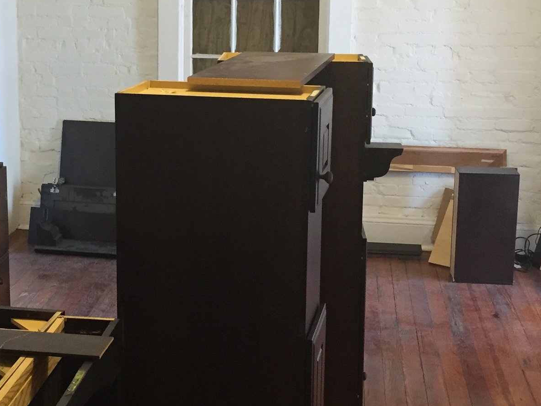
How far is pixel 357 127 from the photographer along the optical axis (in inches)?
124

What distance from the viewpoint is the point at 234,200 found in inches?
86.0

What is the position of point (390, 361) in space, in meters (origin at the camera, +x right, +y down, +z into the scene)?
(0.52, 0.69, 4.02)

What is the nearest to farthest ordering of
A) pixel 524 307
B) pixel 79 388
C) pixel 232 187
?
pixel 79 388 → pixel 232 187 → pixel 524 307

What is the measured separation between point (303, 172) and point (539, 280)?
3.36m

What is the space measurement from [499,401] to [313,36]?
2.58 meters

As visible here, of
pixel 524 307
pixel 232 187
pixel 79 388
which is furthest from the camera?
pixel 524 307

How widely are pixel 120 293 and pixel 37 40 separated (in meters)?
3.53

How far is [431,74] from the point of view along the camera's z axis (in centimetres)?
535

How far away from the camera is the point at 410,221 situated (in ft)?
18.3

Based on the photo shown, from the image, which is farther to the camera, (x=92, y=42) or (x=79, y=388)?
(x=92, y=42)

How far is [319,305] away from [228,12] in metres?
3.23

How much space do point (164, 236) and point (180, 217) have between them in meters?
0.07

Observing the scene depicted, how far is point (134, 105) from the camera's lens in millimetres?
2147

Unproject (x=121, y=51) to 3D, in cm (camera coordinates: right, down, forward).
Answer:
(-93, -94, 542)

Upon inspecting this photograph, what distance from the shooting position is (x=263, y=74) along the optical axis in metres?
2.33

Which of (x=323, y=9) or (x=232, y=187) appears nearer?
(x=232, y=187)

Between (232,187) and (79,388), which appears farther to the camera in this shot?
(232,187)

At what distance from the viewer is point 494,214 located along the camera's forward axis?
4974 mm

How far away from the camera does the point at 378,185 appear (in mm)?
5538

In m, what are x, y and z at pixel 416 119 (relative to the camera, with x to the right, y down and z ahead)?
(0.87, -0.50, 5.41)

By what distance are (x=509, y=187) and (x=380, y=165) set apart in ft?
6.31

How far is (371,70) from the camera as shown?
3030 mm
